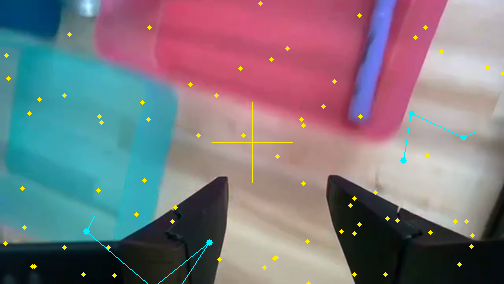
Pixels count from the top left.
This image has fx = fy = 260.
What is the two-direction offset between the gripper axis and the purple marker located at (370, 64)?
85 millimetres to the right, 42 millimetres up
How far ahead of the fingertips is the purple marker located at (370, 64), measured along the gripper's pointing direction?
approx. 128 millimetres
